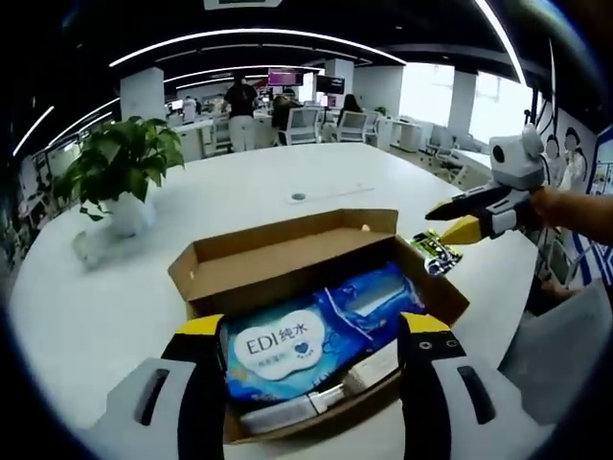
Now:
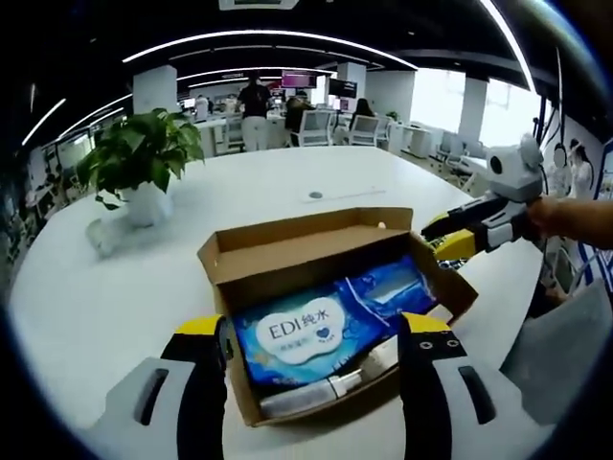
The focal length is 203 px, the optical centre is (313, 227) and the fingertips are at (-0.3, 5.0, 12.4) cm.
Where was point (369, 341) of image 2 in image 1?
[350, 356]
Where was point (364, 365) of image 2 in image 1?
[346, 380]
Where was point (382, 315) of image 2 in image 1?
[364, 329]
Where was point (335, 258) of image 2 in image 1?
[316, 266]
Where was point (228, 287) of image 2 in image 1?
[203, 301]
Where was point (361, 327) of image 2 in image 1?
[342, 340]
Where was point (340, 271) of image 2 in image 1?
[319, 281]
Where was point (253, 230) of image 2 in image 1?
[231, 238]
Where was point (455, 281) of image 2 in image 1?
[444, 287]
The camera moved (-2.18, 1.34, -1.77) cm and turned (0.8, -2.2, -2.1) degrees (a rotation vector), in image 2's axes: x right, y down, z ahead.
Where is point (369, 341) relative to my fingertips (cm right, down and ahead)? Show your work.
Same point in image 1: (350, 356)
Lens distortion: too large to triangulate
Depth by eye ≈ 20.3 cm
Right of the camera ≈ 6.5 cm
Down from the camera ≈ 13.2 cm
Offset = (right, down, depth) − fingertips = (6.5, 13.2, 20.3) − (-0.3, 5.0, 12.4) = (6.8, 8.2, 7.9) cm
If I closed now, would that point be between the fingertips? no
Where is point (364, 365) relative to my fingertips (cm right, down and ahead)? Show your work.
Same point in image 1: (346, 380)
Lens distortion: too large to triangulate
Depth by eye ≈ 17.8 cm
Right of the camera ≈ 5.5 cm
Down from the camera ≈ 14.9 cm
Offset = (right, down, depth) − fingertips = (5.5, 14.9, 17.8) − (-0.3, 5.0, 12.4) = (5.8, 9.9, 5.4) cm
If I closed now, would that point be between the fingertips? no
